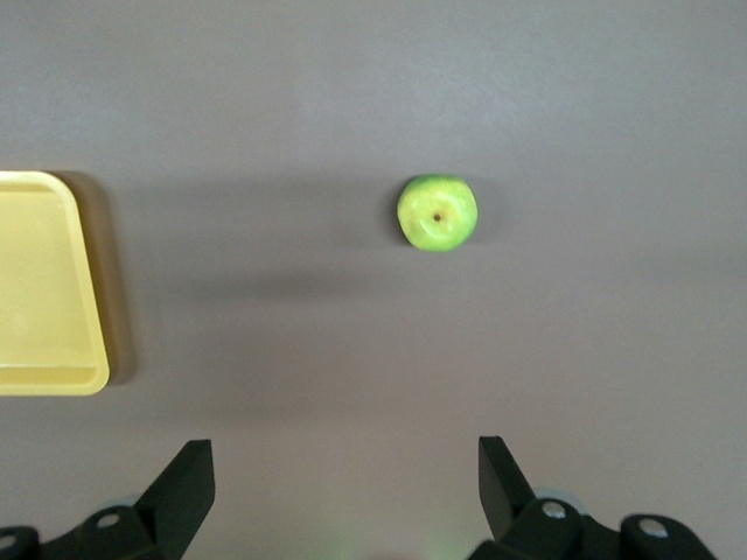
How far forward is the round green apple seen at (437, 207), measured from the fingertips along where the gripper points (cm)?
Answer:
Roughly 28.2 centimetres ahead of the tips.
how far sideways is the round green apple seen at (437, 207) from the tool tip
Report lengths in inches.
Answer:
Something like 2.8 inches right.
